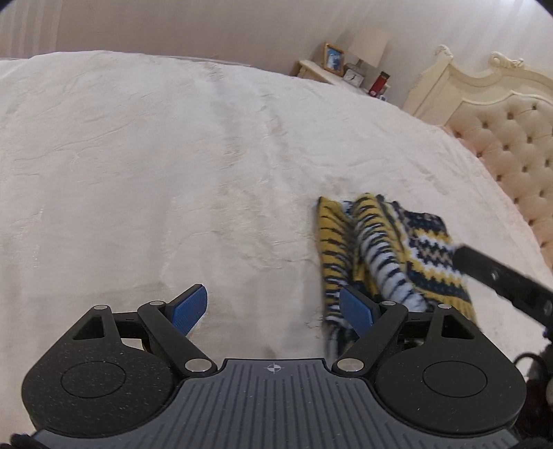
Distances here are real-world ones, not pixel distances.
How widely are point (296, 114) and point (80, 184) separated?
0.312 meters

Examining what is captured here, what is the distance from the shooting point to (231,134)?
0.258 metres

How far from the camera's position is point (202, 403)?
4.7 centimetres

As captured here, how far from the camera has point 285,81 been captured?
0.443 metres

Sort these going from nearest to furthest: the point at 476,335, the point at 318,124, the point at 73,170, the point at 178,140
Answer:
the point at 476,335 < the point at 73,170 < the point at 178,140 < the point at 318,124

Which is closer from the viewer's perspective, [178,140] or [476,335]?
[476,335]

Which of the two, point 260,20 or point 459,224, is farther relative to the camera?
point 260,20

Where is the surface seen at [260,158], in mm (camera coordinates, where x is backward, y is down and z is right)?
(-256, -75, -13)

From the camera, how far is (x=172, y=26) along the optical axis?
2.261 feet

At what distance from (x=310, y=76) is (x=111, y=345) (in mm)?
1371

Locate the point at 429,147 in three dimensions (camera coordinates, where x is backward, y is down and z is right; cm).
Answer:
(-62.6, -24.4, 45.7)

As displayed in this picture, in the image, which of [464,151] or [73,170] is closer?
[73,170]

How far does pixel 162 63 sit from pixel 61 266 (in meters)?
0.308

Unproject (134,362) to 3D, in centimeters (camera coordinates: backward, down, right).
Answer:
(-5.6, 3.6, -3.8)

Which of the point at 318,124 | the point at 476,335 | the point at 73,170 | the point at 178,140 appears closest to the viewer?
the point at 476,335

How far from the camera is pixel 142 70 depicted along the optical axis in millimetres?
253

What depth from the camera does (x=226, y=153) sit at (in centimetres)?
23.8

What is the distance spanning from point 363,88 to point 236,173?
129.9cm

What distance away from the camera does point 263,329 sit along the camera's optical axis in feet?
0.530

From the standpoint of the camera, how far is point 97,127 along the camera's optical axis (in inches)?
7.13

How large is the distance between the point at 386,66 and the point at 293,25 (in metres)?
0.600

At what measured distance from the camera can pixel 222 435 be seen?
3.8cm

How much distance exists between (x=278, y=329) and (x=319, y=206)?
12.8 cm
